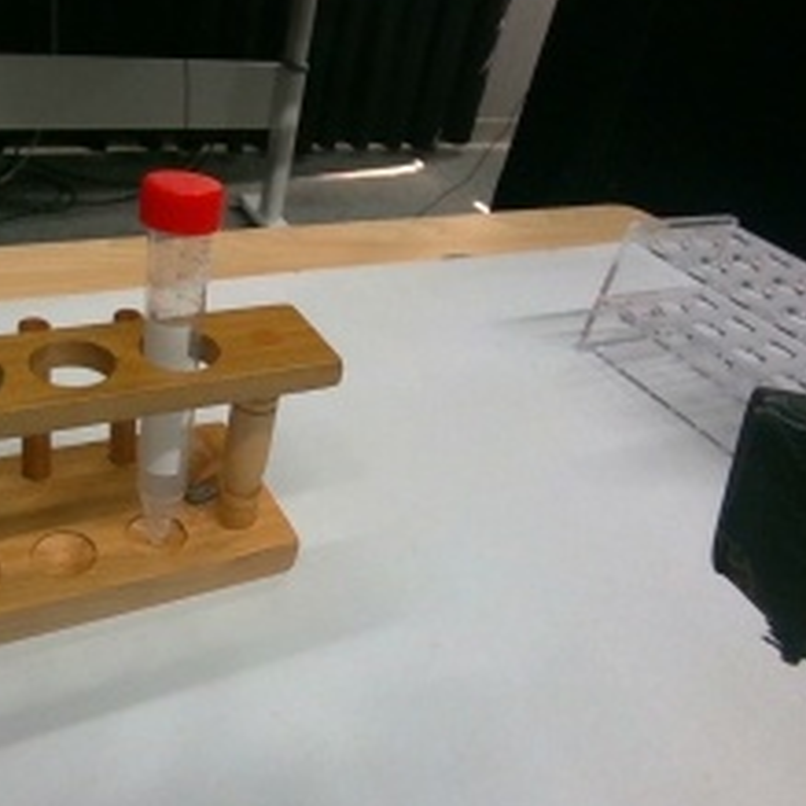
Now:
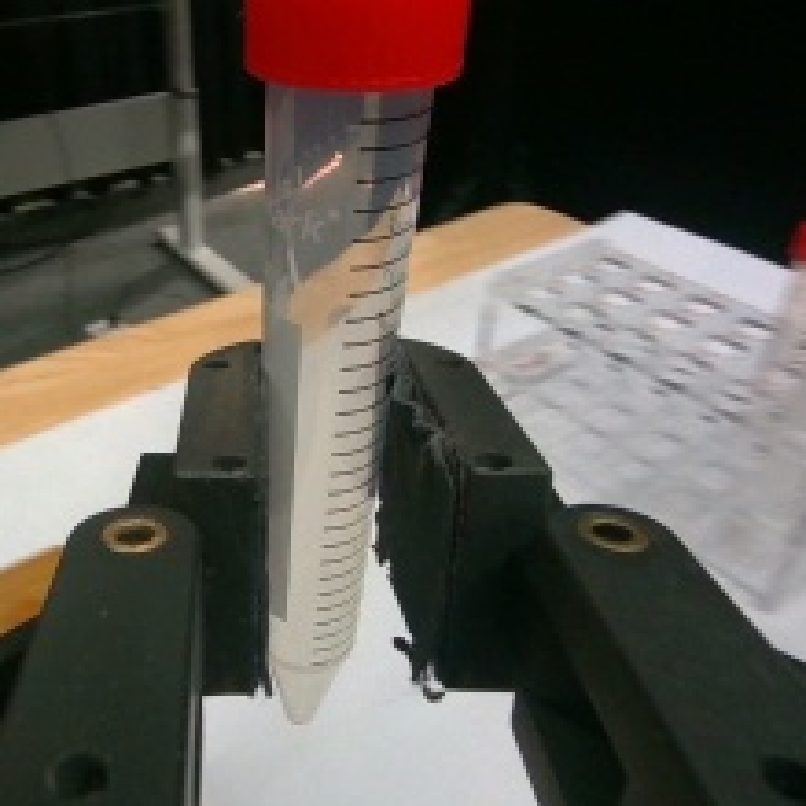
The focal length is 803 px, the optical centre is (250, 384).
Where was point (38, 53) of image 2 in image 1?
[164, 0]
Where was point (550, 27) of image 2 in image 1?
[671, 70]
